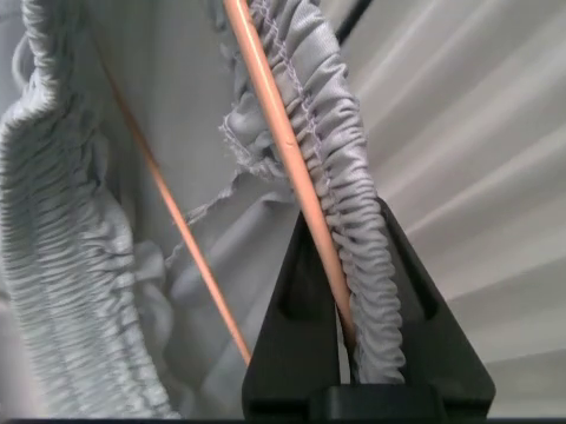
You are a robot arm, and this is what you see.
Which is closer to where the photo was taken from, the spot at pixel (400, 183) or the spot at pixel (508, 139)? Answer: The spot at pixel (508, 139).
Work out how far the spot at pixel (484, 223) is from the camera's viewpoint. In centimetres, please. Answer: Roughly 109 cm.
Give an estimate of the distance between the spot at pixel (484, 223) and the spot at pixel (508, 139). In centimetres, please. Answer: Roughly 25 cm.
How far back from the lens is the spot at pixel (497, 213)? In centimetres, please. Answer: Roughly 105 cm.
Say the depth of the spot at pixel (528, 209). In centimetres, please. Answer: Roughly 97 cm.
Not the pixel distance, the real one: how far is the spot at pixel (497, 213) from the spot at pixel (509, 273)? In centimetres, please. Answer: Roughly 17 cm.
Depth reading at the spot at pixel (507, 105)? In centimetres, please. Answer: Roughly 100 cm.
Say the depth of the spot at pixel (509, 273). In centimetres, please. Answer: Roughly 102 cm.
